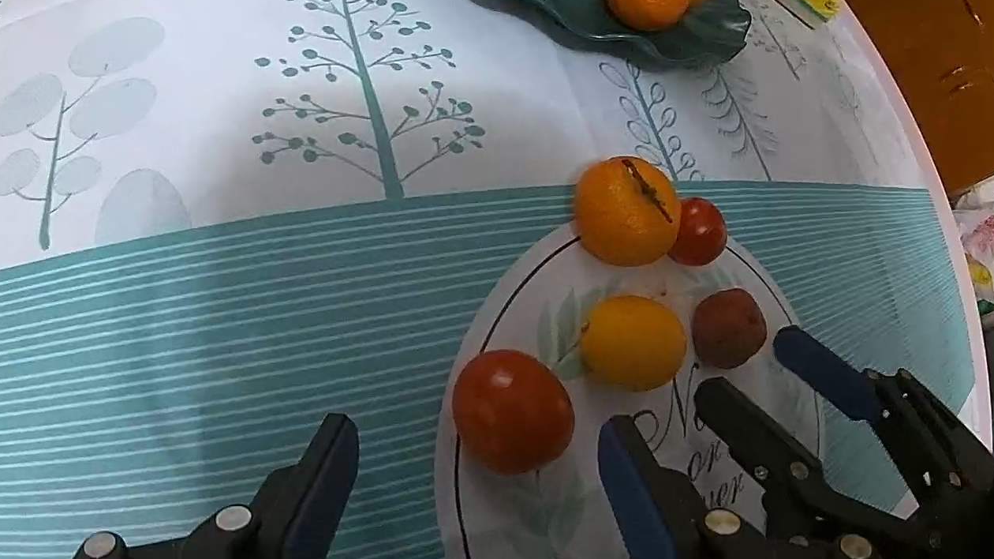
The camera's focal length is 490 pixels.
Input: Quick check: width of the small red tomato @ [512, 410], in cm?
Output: 3.2 centimetres
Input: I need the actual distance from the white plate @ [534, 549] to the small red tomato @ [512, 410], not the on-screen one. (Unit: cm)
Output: 5.6 centimetres
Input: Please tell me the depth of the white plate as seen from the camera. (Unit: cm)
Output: 14.4 centimetres
